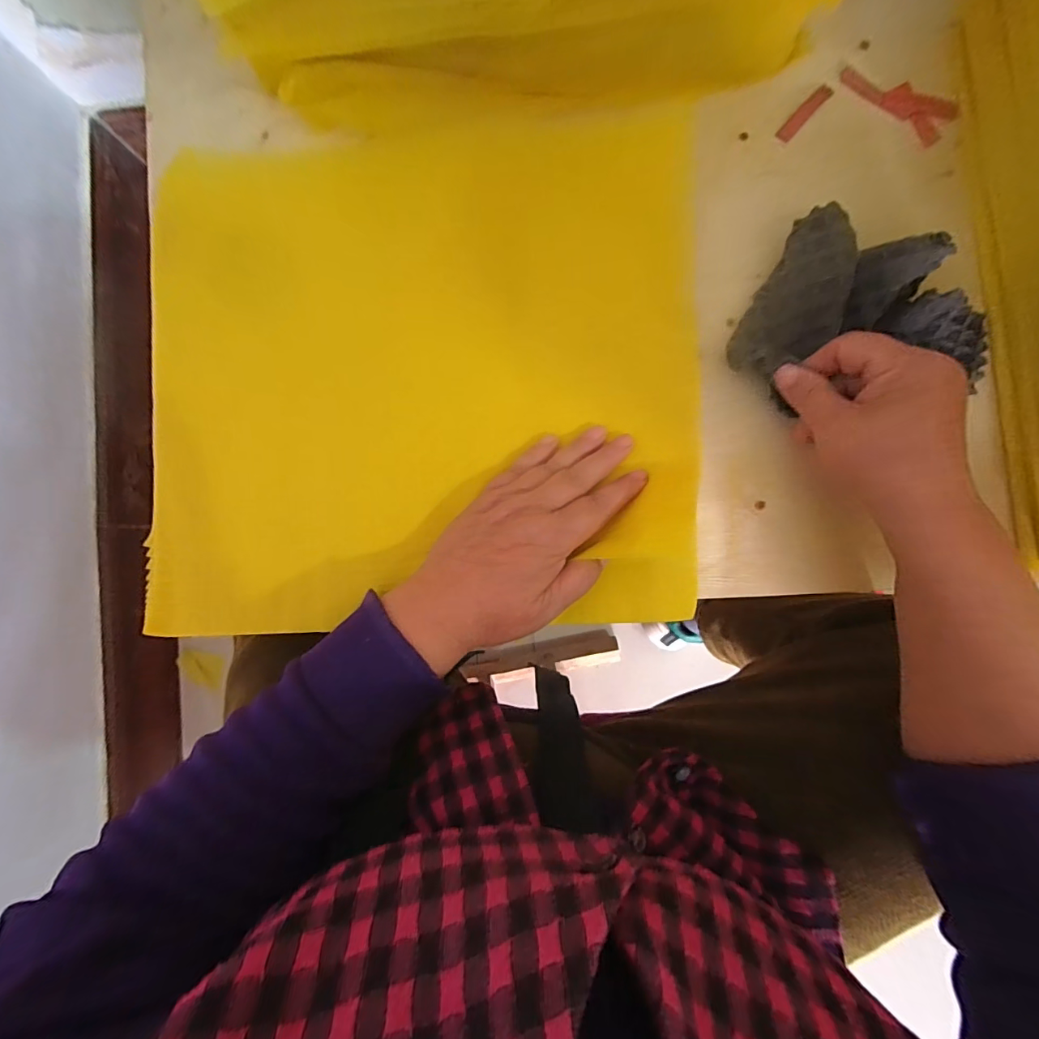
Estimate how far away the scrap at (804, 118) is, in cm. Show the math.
Endpoints: (829, 86), (778, 141)
True size ≈ 5.1 cm
Size in pixels = √((829 - 778)² + (141 - 86)²) = 75 px
Focal length ≈ 450 px
Distance = focal length × true size / size in pixels = 450 × 5.1 / 75 = 30.6 cm
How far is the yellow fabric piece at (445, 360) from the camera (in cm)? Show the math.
Endpoints: (154, 370), (697, 370)
True size ≈ 36.0 cm
Size in pixels = 697 - 154 = 543 px
Distance = focal length × true size / size in pixels = 450 × 36.0 / 543 = 29.8 cm
